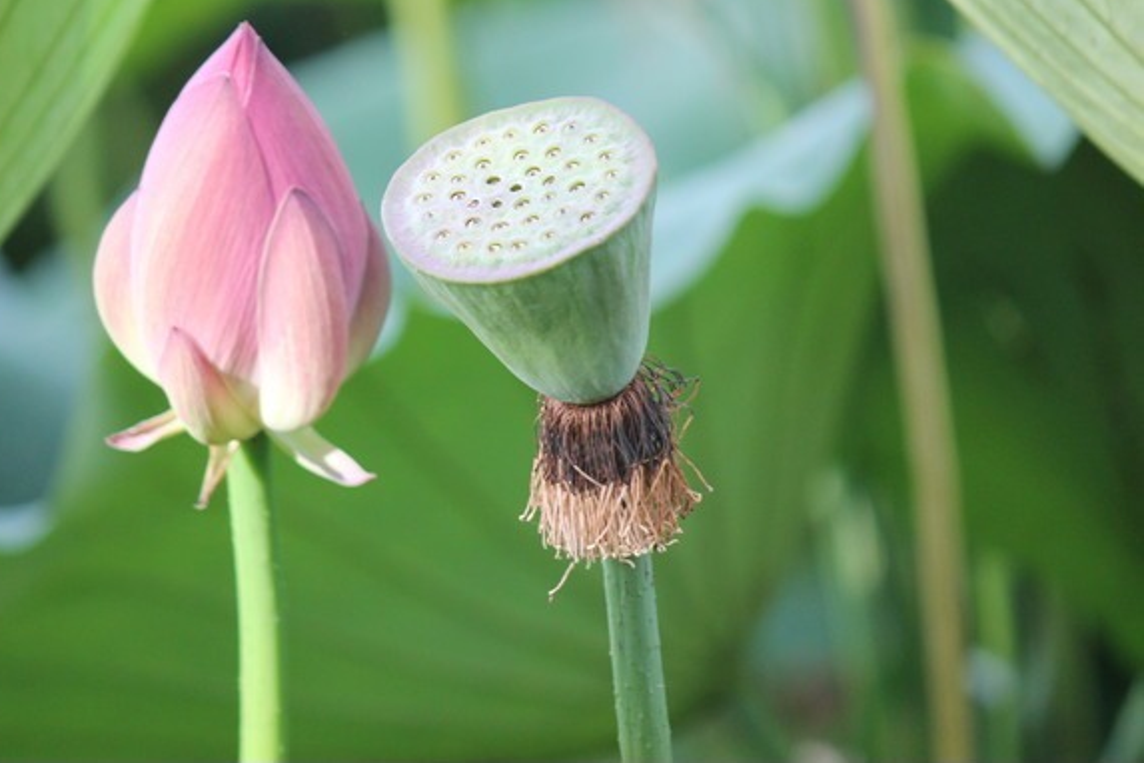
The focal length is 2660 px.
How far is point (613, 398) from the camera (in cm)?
72.9
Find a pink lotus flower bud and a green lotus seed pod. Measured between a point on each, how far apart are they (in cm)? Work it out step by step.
Pink lotus flower bud: pixel (242, 264), depth ≈ 77.6 cm
Green lotus seed pod: pixel (538, 238), depth ≈ 69.9 cm
Offset in the image plane ≈ 8.4 cm
Depth offset = 77.6 - 69.9 = 7.7 cm
Total distance = sqrt(offset in the image plane^2 + depth offset^2) = sqrt(8.4^2 + 7.7^2) = 11.4 cm
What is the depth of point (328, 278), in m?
0.765
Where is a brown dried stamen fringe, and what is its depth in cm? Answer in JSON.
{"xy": [613, 470], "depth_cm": 72.3}
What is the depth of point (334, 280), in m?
0.766
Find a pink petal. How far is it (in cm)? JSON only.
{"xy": [200, 226], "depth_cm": 77.0}
